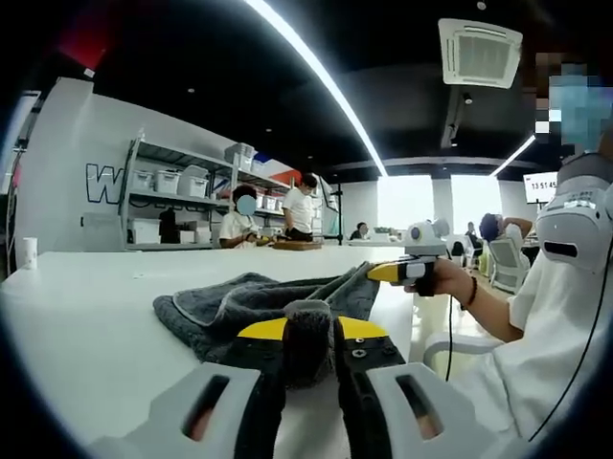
Is the spot at pixel [210, 292] in excess of 10 cm from the lens? Return a boolean.
Answer:
true
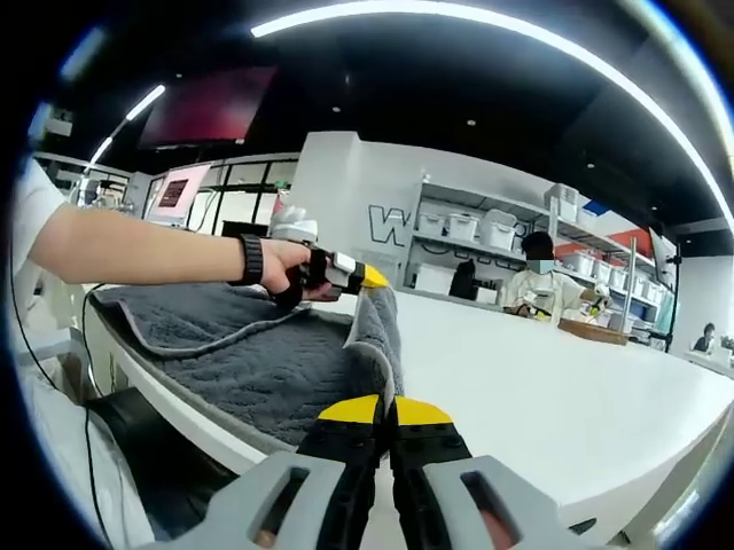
Is the spot at pixel [471, 191] in excess of 400 cm from the lens? Return a boolean.
Answer:
false
